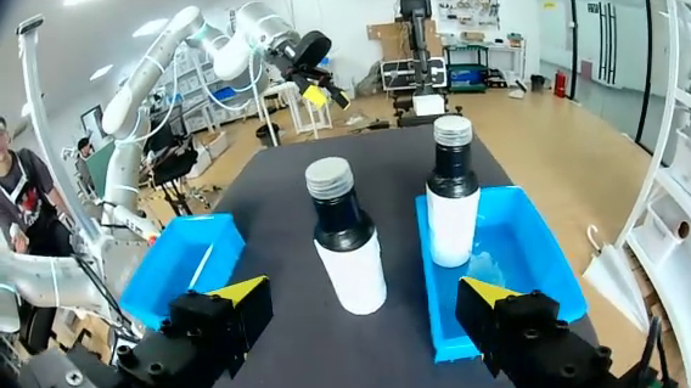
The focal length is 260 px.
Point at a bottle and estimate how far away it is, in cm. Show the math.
Position in the image: (347, 247)
Edges: (315, 249), (374, 224)
Apparent size = sqrt((374 - 315)^2 + (249 - 224)^2) = 64 px
Physical size: about 6.2 cm
Depth = focal length * physical size / apparent size = 260 * 6.2 / 64 = 25.2 cm
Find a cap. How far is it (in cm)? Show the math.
Position in the image: (329, 175)
Edges: (306, 185), (350, 171)
Apparent size = sqrt((350 - 306)^2 + (185 - 171)^2) = 46 px
Physical size: about 3.9 cm
Depth = focal length * physical size / apparent size = 260 * 3.9 / 46 = 22.0 cm
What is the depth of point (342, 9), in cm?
336.4
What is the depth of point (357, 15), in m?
3.431
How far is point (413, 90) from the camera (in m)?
3.387
